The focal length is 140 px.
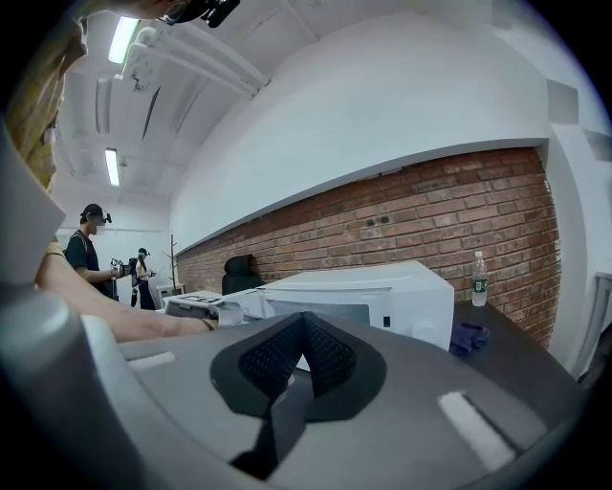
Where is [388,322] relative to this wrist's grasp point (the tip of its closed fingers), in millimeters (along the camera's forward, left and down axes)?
(121, -159, 95)

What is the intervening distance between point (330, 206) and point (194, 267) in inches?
98.65

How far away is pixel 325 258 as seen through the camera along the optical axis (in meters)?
0.83

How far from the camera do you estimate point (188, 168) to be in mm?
2097

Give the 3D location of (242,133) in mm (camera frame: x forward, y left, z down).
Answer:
(1113, 609, -1042)

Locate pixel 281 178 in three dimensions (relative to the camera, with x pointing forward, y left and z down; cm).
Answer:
(84.0, 15.4, -39.9)

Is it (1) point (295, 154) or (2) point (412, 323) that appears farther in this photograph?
(1) point (295, 154)

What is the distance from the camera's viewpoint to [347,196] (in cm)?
76.0

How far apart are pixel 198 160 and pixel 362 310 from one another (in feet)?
9.14

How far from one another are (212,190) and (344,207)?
143.5 centimetres

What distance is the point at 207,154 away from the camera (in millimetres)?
1588

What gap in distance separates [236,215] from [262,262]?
0.44 meters

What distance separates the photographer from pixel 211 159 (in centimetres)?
146.8

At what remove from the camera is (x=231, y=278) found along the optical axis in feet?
3.80

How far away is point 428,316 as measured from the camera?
0.17 m

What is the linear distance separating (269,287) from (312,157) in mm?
697

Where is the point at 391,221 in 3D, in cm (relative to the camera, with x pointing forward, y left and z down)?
(64.4, -41.5, -10.6)

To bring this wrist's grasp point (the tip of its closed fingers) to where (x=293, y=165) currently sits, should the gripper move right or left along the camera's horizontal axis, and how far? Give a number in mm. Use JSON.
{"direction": "left", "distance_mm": 73}

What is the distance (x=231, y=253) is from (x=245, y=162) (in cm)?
87.6

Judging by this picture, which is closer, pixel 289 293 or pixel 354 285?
pixel 354 285

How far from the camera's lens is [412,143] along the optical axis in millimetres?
464

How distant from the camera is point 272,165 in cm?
88.8

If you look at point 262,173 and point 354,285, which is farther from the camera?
point 262,173

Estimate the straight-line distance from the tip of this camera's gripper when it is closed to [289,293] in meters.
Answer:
0.25

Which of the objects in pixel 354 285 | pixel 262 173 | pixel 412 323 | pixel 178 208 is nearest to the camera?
pixel 412 323

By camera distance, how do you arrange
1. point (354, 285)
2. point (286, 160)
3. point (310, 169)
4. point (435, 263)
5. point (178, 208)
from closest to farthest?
point (354, 285)
point (435, 263)
point (310, 169)
point (286, 160)
point (178, 208)

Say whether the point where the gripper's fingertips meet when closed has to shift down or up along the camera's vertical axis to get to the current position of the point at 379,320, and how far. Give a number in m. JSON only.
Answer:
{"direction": "down", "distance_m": 0.093}
